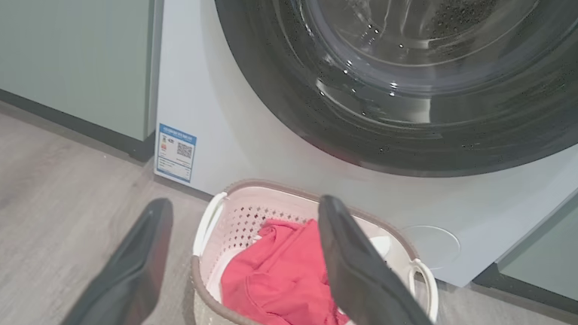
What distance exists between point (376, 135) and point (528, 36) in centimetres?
20.0

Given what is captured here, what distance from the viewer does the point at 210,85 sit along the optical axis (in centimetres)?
55.8

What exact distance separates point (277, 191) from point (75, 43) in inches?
15.96

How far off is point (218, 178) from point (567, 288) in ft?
2.158

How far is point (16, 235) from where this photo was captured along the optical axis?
561 millimetres

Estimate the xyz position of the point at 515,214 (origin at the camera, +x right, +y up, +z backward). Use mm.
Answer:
(344, -80, -581)

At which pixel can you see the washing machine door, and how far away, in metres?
(453, 16), 0.465 metres

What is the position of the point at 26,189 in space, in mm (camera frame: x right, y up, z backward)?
(-483, -49, -633)

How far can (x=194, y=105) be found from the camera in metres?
0.586

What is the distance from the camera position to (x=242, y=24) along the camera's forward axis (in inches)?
18.11

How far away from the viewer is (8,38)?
23.59 inches

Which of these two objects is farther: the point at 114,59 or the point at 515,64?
the point at 114,59

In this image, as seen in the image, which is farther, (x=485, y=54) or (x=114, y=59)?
(x=114, y=59)

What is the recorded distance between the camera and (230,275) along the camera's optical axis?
56.7cm

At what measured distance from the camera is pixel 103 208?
0.649 metres

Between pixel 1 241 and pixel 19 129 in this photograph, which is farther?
pixel 19 129

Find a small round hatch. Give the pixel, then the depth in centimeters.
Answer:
[434,244], 65.3 centimeters

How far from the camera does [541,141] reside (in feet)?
1.479

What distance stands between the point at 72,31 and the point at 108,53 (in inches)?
2.57

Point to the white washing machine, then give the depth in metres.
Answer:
(197, 54), 0.535 metres
